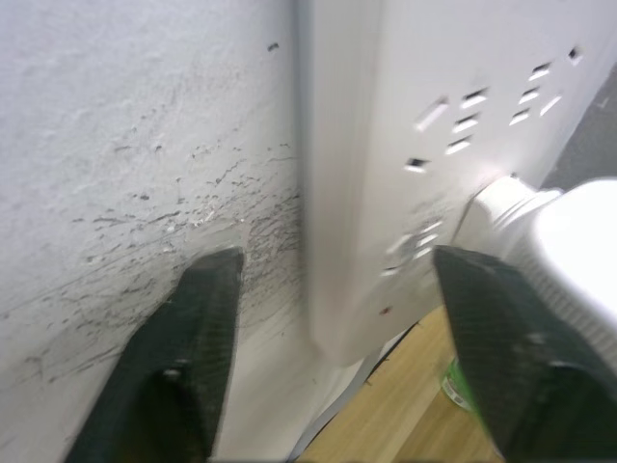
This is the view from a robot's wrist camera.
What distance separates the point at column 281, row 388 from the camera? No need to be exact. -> 7 inches
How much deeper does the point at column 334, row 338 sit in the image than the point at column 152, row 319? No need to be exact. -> 3 inches
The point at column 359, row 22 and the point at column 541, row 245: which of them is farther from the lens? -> the point at column 541, row 245
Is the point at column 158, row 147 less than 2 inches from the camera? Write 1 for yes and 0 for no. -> 0
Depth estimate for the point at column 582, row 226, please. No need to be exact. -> 3 inches
